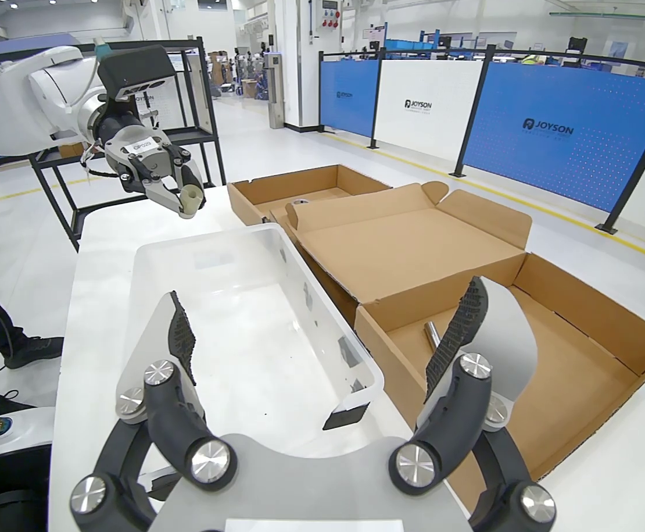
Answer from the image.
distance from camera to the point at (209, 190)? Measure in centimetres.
77.3 centimetres

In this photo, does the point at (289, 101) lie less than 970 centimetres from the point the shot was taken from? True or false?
true

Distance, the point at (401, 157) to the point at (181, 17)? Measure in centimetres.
444.3 centimetres

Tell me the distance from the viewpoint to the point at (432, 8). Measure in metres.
3.942 metres

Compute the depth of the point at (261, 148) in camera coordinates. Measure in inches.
141.5 inches

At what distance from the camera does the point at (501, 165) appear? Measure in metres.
2.763 metres

